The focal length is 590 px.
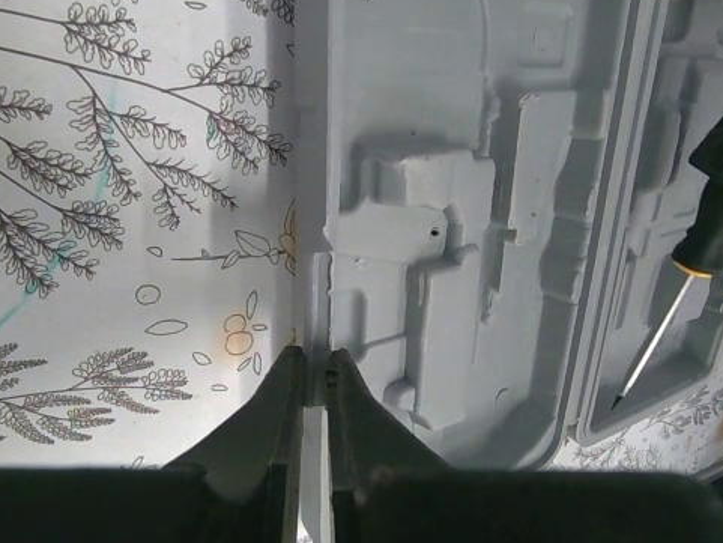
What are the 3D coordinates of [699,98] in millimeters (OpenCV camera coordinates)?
(141, -72, 252)

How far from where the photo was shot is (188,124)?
0.470 feet

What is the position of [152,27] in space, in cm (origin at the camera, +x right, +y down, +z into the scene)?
(-4.8, -5.6, 13.2)

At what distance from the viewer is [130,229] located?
0.142 meters

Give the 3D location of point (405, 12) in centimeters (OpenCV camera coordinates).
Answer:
(1.2, -7.2, 16.5)

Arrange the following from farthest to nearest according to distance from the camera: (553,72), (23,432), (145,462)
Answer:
(553,72)
(145,462)
(23,432)

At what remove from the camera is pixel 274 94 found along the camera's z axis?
6.08 inches

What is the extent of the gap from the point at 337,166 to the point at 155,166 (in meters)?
0.045

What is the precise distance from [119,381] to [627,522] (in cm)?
14.4

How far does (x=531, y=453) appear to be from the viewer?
0.799ft

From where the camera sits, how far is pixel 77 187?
0.132 metres

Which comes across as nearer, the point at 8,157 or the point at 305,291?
the point at 8,157

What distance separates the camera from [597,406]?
0.911 feet

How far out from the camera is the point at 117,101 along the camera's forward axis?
132 millimetres

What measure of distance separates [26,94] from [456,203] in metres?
0.117

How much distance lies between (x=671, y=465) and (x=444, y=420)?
26.7 centimetres

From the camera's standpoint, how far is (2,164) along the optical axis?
122 millimetres

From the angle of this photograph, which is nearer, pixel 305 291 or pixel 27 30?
pixel 27 30

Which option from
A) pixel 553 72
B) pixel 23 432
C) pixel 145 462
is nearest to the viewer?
pixel 23 432

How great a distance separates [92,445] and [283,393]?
7.7cm

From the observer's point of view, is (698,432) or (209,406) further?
(698,432)

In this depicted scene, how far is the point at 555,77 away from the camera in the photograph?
0.669 ft

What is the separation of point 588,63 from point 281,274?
0.422ft
